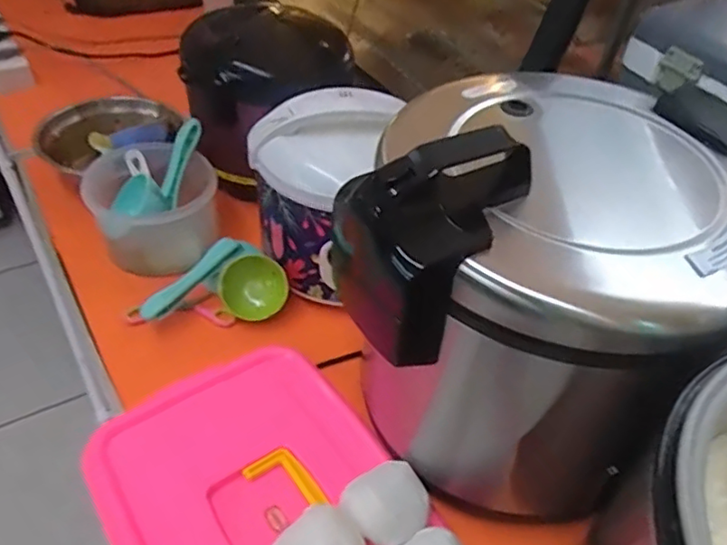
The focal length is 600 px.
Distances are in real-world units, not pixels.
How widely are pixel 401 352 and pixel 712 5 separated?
77.4 cm

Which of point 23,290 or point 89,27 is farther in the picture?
point 23,290

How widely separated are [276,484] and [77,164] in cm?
64.7

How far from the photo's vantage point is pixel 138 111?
42.54 inches

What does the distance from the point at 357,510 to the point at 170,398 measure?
269mm

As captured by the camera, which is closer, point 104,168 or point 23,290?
point 104,168

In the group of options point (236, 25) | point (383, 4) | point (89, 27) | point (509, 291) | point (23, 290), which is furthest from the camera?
point (23, 290)

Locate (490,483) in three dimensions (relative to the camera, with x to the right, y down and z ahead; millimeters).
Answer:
(131, 218, 605)

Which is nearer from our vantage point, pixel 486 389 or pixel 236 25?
pixel 486 389

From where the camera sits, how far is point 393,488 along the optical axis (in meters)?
0.613

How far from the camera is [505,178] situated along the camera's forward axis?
0.510 meters

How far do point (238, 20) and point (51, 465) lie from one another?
1.193m

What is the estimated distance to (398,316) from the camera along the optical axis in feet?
1.525

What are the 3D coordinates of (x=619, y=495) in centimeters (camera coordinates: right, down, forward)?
(20.6, 18.0, 46.4)

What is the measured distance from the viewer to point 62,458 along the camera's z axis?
1.536 metres

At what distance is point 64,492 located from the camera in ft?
4.852

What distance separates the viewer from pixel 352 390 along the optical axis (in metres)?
0.783

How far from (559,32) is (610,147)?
0.877 feet

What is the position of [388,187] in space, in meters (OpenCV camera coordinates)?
(0.018, -0.060, 0.431)

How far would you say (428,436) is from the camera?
2.109ft

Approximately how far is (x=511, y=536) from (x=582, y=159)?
0.405 metres

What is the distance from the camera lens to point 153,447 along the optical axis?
0.691m

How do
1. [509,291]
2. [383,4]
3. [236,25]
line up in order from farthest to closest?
[383,4] > [236,25] > [509,291]
